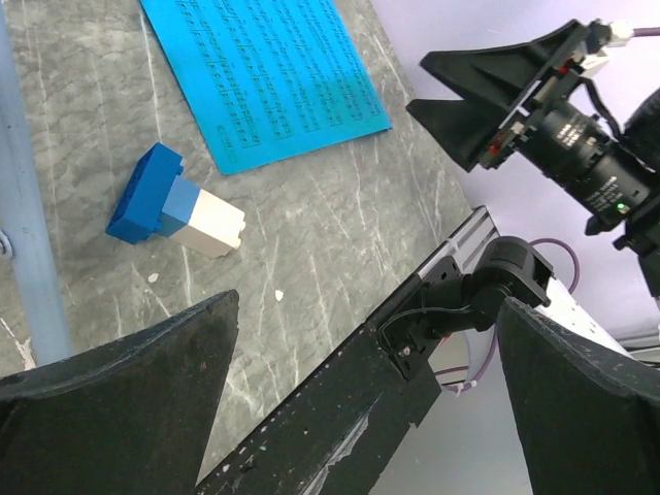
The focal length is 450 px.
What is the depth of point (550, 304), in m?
0.442
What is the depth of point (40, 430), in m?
0.064
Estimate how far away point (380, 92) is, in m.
0.623
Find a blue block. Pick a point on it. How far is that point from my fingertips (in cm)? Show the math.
Where the fingertips would meet: pixel (366, 302), depth: about 14.9 cm
Blue block: pixel (135, 222), depth: about 27.9 cm
Ahead = object depth - fingertip depth = 27.9 - 14.9 = 13.0 cm
Right of the fingertips: about -15.1 cm
Down from the fingertips: about -3.5 cm
Straight-line distance = sqrt(ahead^2 + right^2 + down^2) = sqrt(13.0^2 + (-15.1)^2 + (-3.5)^2) = 20.2 cm
